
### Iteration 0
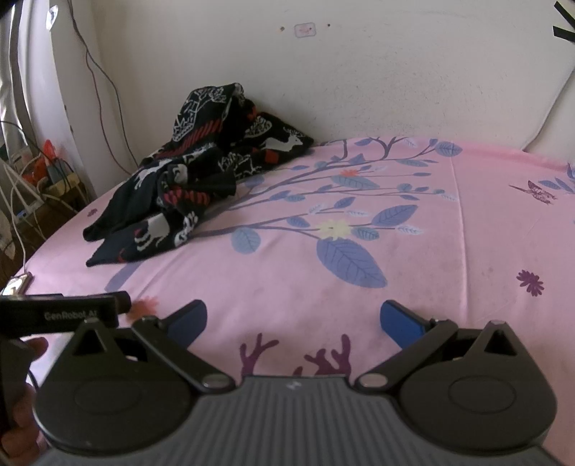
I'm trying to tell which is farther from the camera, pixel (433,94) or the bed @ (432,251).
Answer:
pixel (433,94)

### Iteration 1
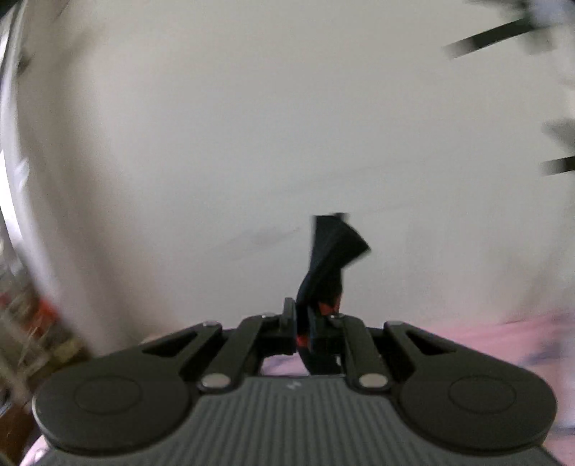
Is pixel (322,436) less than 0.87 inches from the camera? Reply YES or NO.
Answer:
NO.
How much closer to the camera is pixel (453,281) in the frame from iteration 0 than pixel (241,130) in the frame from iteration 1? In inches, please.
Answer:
6

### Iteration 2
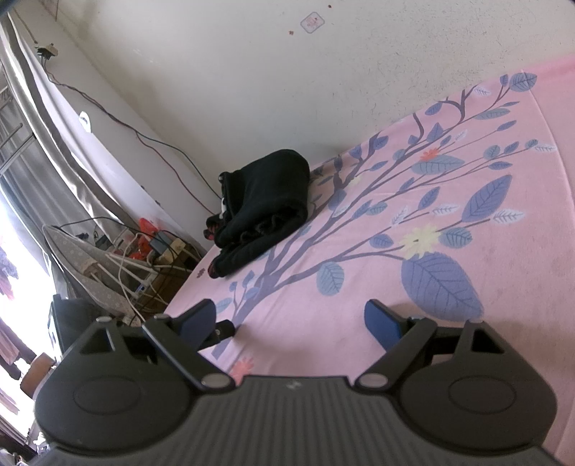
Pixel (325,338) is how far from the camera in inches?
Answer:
7
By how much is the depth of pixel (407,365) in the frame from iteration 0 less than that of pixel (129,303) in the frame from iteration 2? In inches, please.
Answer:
18
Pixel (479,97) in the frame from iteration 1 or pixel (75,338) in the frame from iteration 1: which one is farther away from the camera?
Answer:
pixel (75,338) in the frame from iteration 1

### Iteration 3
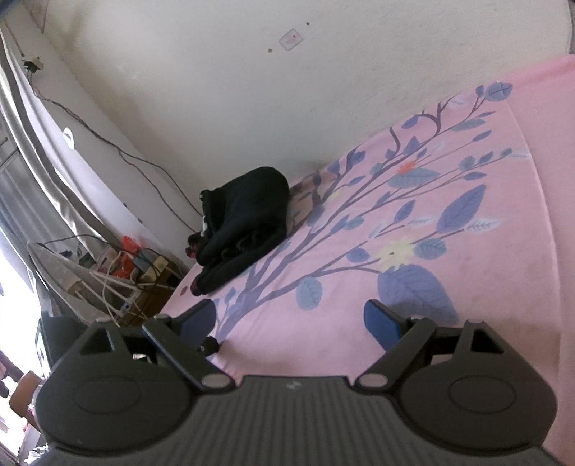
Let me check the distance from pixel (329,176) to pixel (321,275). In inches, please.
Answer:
9
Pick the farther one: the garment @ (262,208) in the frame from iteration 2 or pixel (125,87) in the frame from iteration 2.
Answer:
pixel (125,87) in the frame from iteration 2
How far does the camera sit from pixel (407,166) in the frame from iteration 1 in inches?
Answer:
11
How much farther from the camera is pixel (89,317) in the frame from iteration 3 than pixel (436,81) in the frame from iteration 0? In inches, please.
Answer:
7
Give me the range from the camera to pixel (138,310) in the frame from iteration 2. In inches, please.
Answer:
21
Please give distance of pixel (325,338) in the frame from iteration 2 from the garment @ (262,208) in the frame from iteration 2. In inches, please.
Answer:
9
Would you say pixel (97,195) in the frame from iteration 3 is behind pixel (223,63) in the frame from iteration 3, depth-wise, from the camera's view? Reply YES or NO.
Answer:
YES.
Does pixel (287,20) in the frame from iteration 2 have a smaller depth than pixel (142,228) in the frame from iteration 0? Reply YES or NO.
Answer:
NO.
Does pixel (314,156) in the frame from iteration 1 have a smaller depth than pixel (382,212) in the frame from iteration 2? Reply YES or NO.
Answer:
NO.
